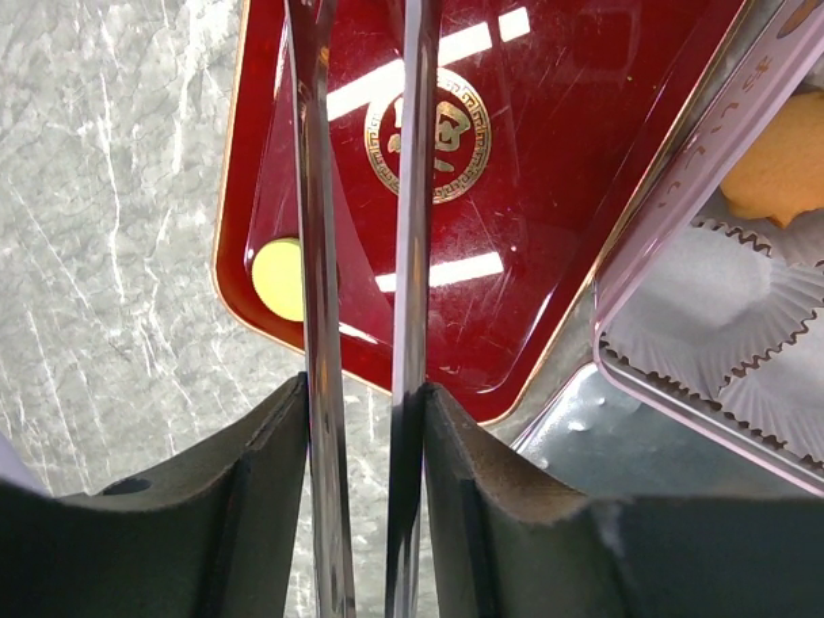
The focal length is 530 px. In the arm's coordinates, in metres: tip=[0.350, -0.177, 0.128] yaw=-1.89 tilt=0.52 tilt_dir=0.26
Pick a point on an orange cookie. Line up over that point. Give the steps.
Orange cookie: pixel (774, 183)
Spot straight below the gripper: (452, 266)
Gap right in the image ≈ 0.110 m
Gap up in the image ≈ 0.050 m
Image right, in the arm's axes = (cos(yaw), sin(yaw)) = (cos(-1.89), sin(-1.89)) = (-0.314, -0.949)
Image up, in the arm's axes = (-sin(yaw), cos(yaw)) = (0.949, -0.314)
Move = gap right × image right + gap up × image up = 0.110 × (-0.314, -0.949) + 0.050 × (0.949, -0.314) = (0.013, -0.120) m
New position = tip + move = (0.350, -0.177) + (0.013, -0.120) = (0.363, -0.297) m
Distance to move = √(0.013² + (-0.120)²) = 0.121 m
Lined up before the move (within 0.02 m)? 0.121 ≥ 0.02, so no
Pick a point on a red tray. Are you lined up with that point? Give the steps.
Red tray: pixel (563, 95)
Spot straight below the gripper: (452, 266)
Gap right in the image ≈ 0.039 m
Gap up in the image ≈ 0.074 m
Image right, in the arm's axes = (cos(yaw), sin(yaw)) = (cos(-1.89), sin(-1.89)) = (-0.314, -0.949)
Image up, in the arm's axes = (-sin(yaw), cos(yaw)) = (0.949, -0.314)
Move = gap right × image right + gap up × image up = 0.039 × (-0.314, -0.949) + 0.074 × (0.949, -0.314) = (0.058, -0.060) m
New position = tip + move = (0.350, -0.177) + (0.058, -0.060) = (0.408, -0.237) m
Distance to move = √(0.058² + (-0.060)²) = 0.083 m
Lined up (within 0.02 m)? 0.083 ≥ 0.02, so no
